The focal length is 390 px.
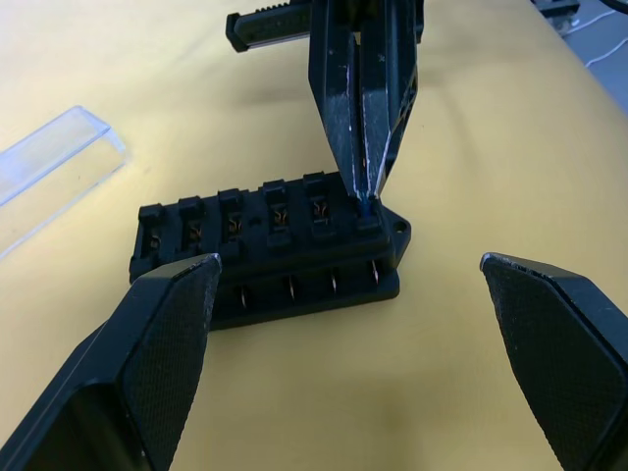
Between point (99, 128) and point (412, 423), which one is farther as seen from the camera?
point (99, 128)

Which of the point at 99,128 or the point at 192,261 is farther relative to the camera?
the point at 99,128

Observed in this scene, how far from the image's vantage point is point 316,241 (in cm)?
12.7

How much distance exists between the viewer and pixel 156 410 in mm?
65

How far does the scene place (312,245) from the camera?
127 mm

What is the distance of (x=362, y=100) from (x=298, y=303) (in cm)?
7.0

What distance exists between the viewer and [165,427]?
6.9 cm

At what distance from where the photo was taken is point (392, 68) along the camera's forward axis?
0.374ft

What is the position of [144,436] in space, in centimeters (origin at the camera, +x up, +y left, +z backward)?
(-3.2, 2.7, -6.2)

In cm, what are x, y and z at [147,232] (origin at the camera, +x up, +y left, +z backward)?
(0.1, 6.2, -14.6)

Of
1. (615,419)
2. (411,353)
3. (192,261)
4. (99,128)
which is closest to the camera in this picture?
(615,419)

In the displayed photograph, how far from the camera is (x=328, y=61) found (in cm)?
12.1

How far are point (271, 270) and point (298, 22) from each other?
12.4cm

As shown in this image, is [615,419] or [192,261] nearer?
[615,419]

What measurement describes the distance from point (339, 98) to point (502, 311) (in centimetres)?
7.4

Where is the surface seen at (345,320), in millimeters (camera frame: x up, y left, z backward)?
(-31, -12, -141)

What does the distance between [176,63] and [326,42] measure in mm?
171

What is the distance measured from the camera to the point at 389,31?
0.117 m

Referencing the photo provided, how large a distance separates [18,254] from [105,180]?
0.175ft

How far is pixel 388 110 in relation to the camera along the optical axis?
0.111 meters

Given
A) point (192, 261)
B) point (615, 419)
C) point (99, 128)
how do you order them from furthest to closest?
point (99, 128) → point (192, 261) → point (615, 419)

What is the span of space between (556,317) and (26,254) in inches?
8.39

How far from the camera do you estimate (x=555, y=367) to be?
0.233 feet
